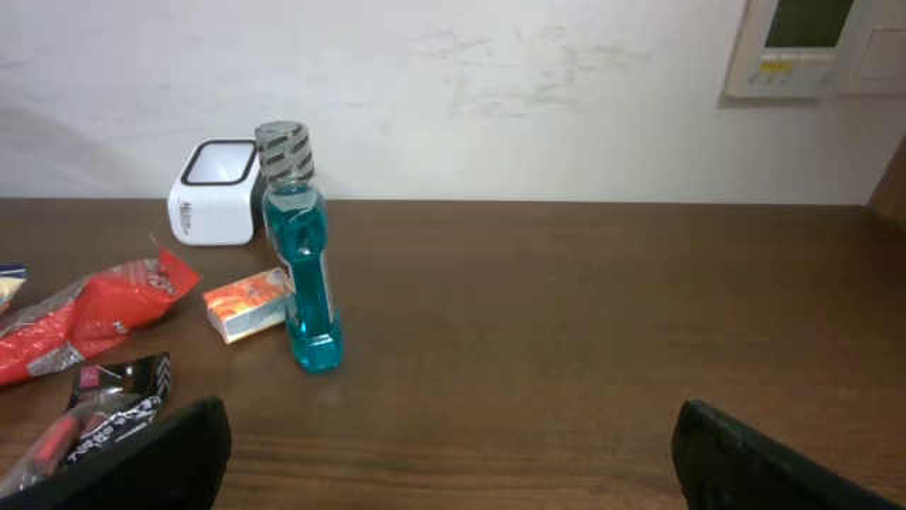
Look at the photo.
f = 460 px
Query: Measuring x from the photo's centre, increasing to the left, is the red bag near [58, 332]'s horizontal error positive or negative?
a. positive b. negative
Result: a
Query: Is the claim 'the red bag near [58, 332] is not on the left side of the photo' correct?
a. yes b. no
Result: b
